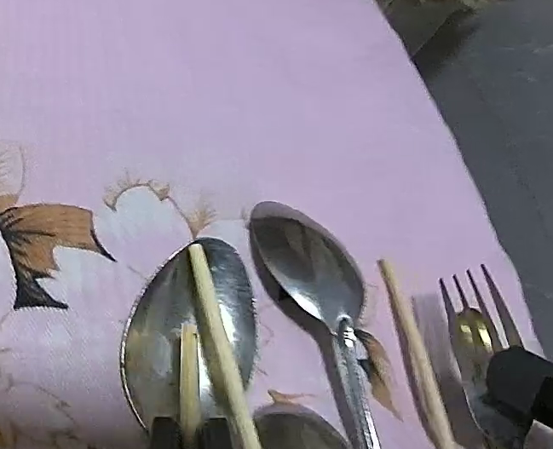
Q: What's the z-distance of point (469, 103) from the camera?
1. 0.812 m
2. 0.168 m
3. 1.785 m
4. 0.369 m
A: 1
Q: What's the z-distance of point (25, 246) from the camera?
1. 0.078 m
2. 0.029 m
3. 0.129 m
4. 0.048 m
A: 3
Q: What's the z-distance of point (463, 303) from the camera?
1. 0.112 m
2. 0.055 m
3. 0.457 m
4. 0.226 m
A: 4
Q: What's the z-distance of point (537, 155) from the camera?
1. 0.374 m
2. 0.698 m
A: 2
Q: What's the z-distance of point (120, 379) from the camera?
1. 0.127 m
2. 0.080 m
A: 1
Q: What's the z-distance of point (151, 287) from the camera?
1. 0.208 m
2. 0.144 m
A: 2
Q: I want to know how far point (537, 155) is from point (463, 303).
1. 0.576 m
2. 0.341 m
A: 1
